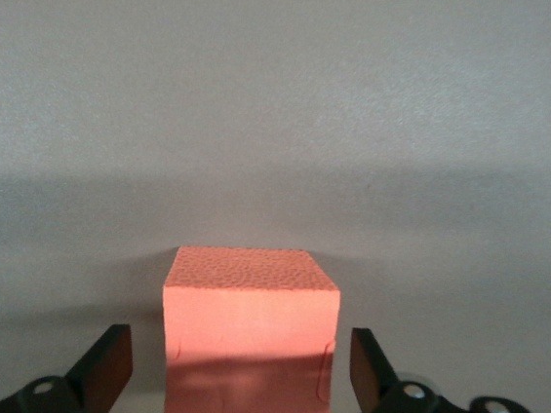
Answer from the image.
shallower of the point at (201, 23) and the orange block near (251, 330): the orange block near (251, 330)
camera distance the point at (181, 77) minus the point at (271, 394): 0.041 meters
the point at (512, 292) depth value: 0.193 meters
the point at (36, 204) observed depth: 0.161 meters
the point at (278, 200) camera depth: 0.173 meters
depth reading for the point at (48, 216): 0.163 meters
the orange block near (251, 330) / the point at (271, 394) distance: 0.023 meters
